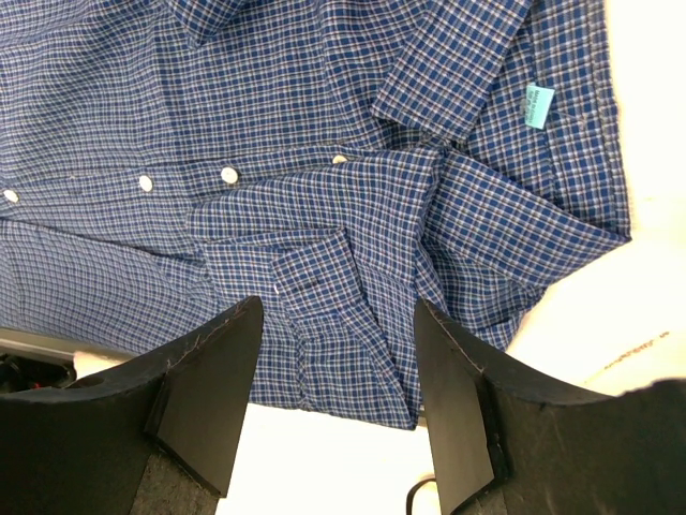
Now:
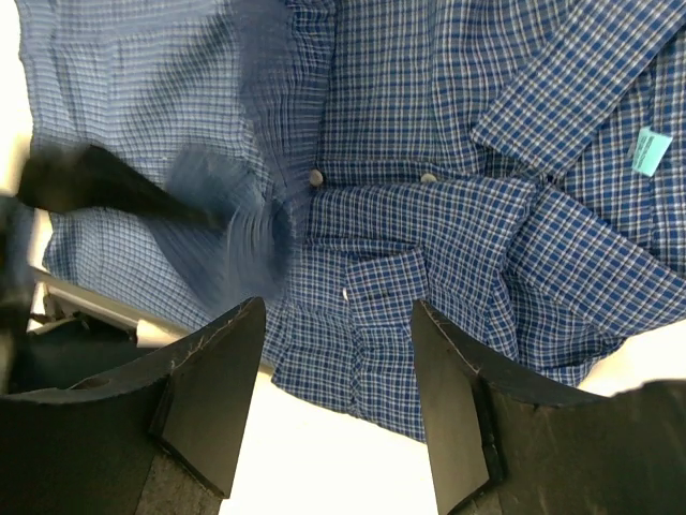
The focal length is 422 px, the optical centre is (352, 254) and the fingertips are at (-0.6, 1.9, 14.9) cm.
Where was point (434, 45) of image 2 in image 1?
[322, 24]
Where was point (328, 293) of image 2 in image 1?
[260, 290]
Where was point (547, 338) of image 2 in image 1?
[475, 300]
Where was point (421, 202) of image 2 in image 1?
[335, 184]
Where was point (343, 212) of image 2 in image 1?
[261, 207]
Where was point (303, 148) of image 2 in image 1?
[214, 147]
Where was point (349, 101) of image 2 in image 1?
[252, 92]
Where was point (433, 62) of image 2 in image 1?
[324, 42]
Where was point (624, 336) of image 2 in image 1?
[543, 286]
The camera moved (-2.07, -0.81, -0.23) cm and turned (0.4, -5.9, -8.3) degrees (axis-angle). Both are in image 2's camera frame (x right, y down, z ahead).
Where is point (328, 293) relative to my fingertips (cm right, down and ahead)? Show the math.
Same point in image 1: (260, 290)
Lens distortion: small
With the camera's turn undone = (260, 290) rotated by (-0.4, 5.9, 8.3) degrees = (300, 282)
Shift in x = 300 - 328 = -28 px
Pixels from centre = 300 - 352 = -52 px
Depth = (focal length * move right - pixels from centre * move ahead) / shift = (422 * (-2.07) - (-52) * (-0.23)) / (-28) = (-873.54 - 11.96) / (-28) = -885.5 / (-28) = 31.6 cm
Right of the camera = (x - centre x) * depth / focal length = (328 - 352) * 31.6 / 422 = -1.8 cm
Down from the camera = (y - centre y) * depth / focal length = (293 - 254) * 31.6 / 422 = 2.9 cm
Offset = (right, down, depth) - fingertips = (-1.8, 2.9, 31.6) - (-0.6, 1.9, 14.9) = (-1.2, 1.0, 16.7) cm
Is that point where the fingertips would close? no
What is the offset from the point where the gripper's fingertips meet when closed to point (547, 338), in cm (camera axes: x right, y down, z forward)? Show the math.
Same point in image 1: (475, 300)
Lens distortion: small
With the camera's turn undone = (475, 300) rotated by (-0.4, 5.9, 8.3) degrees = (515, 326)
Shift in x = 515 - 547 = -32 px
Pixels from centre = 515 - 352 = 163 px
Depth = (focal length * move right - pixels from centre * move ahead) / shift = (422 * (-2.07) - 163 * (-0.23)) / (-32) = (-873.54 - (-37.49)) / (-32) = -836.05 / (-32) = 26.1 cm
Right of the camera = (x - centre x) * depth / focal length = (547 - 352) * 26.1 / 422 = 12.1 cm
Down from the camera = (y - centre y) * depth / focal length = (338 - 254) * 26.1 / 422 = 5.2 cm
Offset = (right, down, depth) - fingertips = (12.1, 5.2, 26.1) - (-0.6, 1.9, 14.9) = (12.7, 3.3, 11.2) cm
Is that point where the fingertips would close? no
